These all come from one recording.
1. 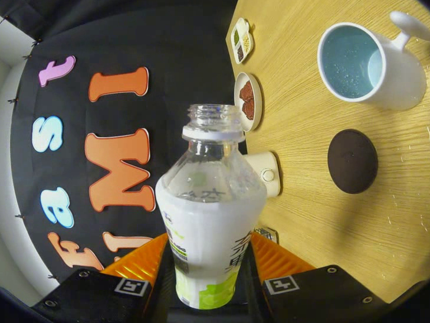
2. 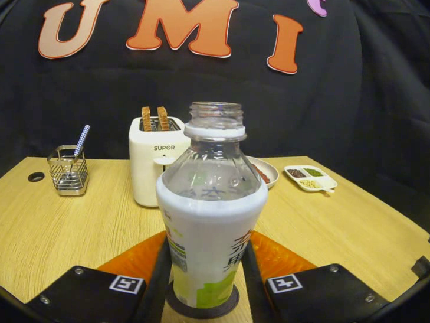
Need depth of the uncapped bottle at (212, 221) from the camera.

80 millimeters

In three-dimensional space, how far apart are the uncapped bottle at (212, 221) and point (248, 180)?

28 millimeters

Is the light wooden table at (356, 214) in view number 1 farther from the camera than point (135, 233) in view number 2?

no

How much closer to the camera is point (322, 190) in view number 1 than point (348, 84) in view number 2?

483 millimeters

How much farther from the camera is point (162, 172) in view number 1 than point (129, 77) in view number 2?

228 millimeters

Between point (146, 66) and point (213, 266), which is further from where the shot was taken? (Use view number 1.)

point (146, 66)

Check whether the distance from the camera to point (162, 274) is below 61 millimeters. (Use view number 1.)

no

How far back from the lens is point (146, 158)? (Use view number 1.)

729 millimeters

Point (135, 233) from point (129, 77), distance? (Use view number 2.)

508 millimeters

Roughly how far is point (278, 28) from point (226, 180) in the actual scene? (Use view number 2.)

822 millimeters

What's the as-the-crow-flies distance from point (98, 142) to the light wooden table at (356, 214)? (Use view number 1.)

877 millimeters

